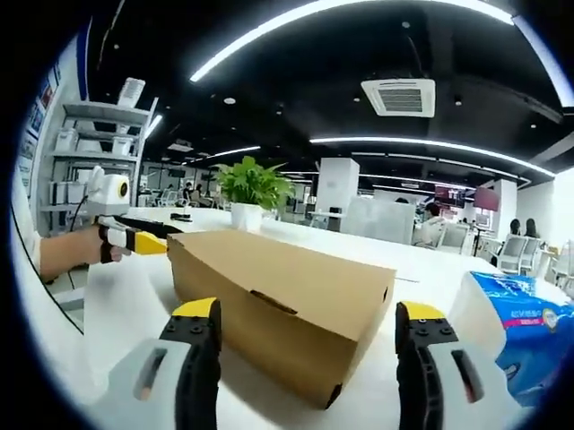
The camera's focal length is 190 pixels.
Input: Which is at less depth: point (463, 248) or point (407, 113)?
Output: point (463, 248)
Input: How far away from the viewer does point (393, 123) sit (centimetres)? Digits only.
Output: 294
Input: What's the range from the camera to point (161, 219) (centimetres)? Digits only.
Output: 78
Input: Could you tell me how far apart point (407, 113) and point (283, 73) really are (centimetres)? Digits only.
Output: 192
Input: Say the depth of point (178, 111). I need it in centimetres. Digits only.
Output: 293
